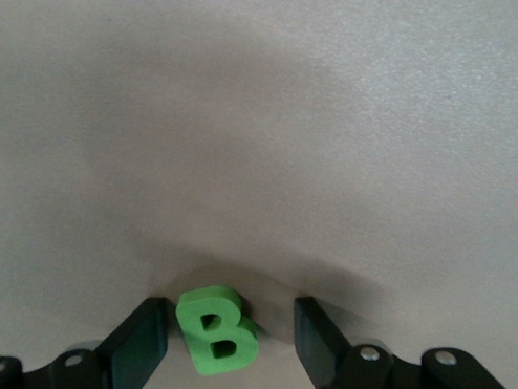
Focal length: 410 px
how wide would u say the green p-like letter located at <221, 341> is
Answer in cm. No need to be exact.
That'd be about 2 cm.

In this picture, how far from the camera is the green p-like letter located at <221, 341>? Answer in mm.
Its depth is about 150 mm.

